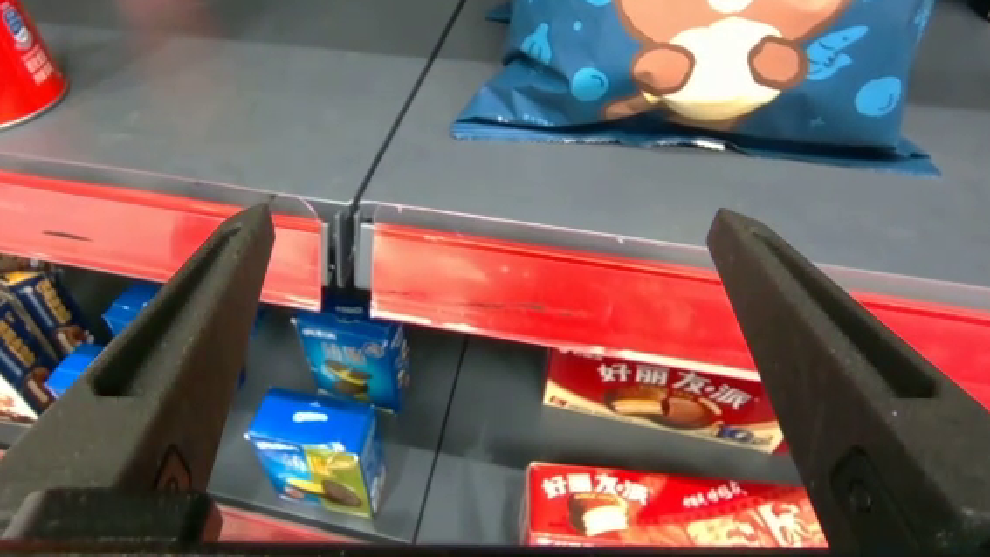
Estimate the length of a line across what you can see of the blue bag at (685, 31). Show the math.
True span ≈ 17.2 cm
Endpoints: (511, 18), (915, 49)
Span in the image = √((915 − 511)² + (49 − 18)²) = 405 px
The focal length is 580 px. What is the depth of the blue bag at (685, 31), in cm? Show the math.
Depth = focal length × true span ÷ span in the image = 580 × 17.2 ÷ 405 = 24.6 cm
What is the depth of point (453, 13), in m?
0.390
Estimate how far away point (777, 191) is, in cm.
24.9
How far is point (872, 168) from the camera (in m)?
0.261
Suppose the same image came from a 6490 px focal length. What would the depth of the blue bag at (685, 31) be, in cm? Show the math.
Depth = focal length × true span ÷ span in the image = 6490 × 17.2 ÷ 405 = 275.6 cm
